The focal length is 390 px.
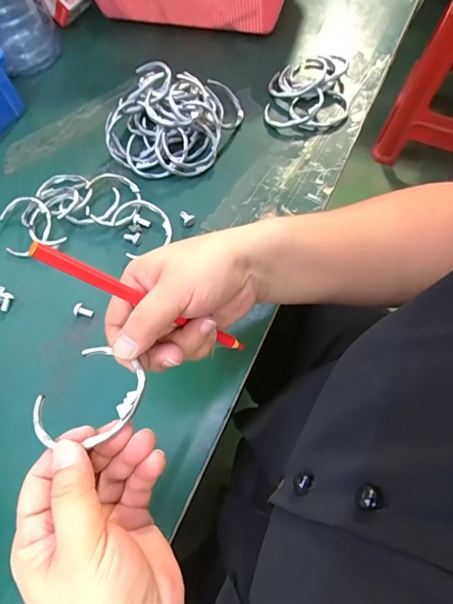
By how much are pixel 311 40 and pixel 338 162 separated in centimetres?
20.3

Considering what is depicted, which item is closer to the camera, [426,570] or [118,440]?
[426,570]

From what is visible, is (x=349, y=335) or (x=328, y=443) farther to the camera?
(x=349, y=335)

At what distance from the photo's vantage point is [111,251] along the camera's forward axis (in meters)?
0.395

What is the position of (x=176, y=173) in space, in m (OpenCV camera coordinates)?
(-0.055, -0.135, 0.420)

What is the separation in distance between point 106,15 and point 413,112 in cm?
103.6

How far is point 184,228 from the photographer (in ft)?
1.318

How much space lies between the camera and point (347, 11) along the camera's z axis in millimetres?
552

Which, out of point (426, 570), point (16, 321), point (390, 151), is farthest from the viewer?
point (390, 151)

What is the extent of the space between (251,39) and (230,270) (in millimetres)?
427

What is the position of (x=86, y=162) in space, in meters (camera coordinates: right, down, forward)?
(-0.163, -0.159, 0.450)

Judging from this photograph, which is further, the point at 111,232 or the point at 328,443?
the point at 111,232

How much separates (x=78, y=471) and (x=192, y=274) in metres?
0.121

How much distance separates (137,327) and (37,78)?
462 millimetres

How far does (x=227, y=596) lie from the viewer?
0.290 m

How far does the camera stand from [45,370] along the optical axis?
1.138 ft

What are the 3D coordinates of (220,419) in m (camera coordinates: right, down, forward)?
(-0.006, 0.098, 0.318)

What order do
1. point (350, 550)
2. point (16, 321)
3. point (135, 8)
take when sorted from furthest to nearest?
point (135, 8), point (16, 321), point (350, 550)

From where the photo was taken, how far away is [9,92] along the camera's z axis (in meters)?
0.460

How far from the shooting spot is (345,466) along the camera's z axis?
18.4 cm

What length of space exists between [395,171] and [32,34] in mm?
1208

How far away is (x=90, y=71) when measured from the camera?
1.698 feet

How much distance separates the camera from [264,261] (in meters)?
0.257
